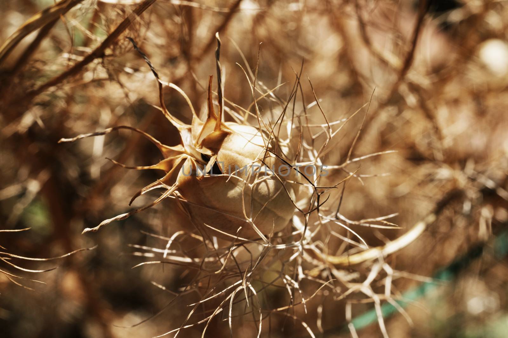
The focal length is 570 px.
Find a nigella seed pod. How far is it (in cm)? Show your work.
Pixel: (235, 183)
Opposite edges: (62, 139), (294, 203)
Size in the image = √((294 − 62)² + (203 − 139)²) = 241 px
Physical size ≈ 4.3 cm
Depth = focal length × physical size ÷ size in the image = 570 × 4.3 ÷ 241 = 10.2 cm
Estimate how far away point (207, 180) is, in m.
0.10
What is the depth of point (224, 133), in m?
0.10
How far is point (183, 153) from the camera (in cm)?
10.1
